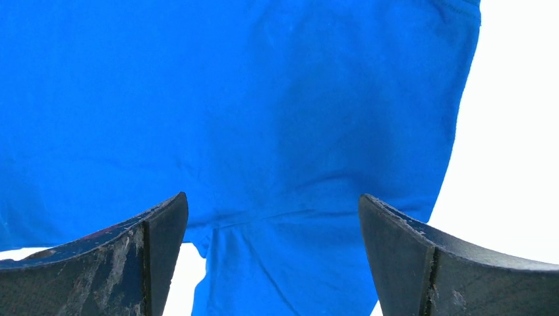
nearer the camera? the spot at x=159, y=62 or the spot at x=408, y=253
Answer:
spot at x=408, y=253
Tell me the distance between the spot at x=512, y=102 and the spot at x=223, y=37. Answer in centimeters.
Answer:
23.0
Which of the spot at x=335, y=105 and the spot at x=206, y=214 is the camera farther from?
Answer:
spot at x=206, y=214
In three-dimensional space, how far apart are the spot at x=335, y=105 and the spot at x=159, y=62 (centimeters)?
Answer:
18.0
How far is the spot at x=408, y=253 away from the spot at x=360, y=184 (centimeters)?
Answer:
13.8
